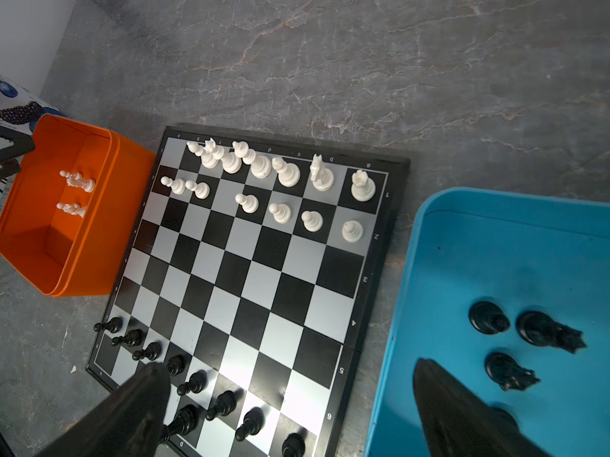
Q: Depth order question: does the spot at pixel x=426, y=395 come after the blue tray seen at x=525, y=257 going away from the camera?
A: no
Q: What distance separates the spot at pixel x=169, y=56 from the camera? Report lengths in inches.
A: 14in
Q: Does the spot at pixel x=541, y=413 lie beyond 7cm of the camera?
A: yes
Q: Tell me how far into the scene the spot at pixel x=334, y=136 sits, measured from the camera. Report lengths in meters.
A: 0.24m
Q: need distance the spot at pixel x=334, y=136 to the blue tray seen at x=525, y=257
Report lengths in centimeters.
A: 17cm
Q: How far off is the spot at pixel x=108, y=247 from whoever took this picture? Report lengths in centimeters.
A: 28cm
